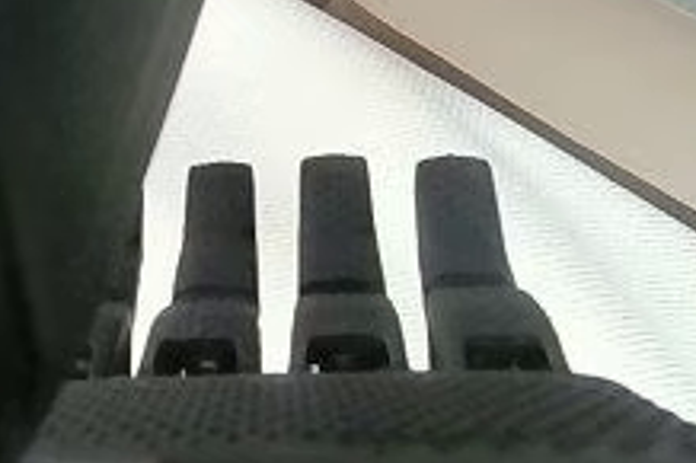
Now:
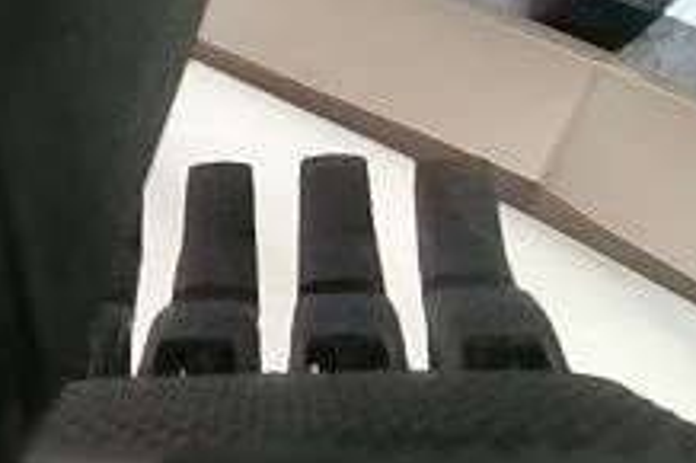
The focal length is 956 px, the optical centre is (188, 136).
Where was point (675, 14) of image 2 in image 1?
out of view
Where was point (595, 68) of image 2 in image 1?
out of view
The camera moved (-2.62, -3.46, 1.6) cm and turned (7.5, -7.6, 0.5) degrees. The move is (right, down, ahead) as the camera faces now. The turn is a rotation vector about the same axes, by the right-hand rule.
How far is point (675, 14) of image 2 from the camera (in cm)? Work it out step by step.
Match in image 1: out of view, so can't triangulate
Depth ≈ 63.0 cm
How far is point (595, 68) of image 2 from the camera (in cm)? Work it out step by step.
Match in image 1: out of view, so can't triangulate
Depth ≈ 40.7 cm
